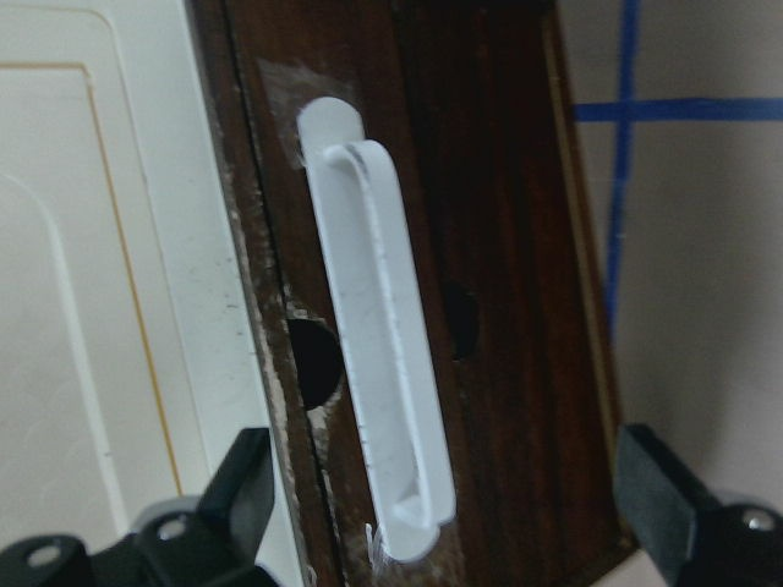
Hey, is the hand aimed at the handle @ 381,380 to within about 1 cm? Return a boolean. False
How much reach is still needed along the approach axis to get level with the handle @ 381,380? 8.9 cm
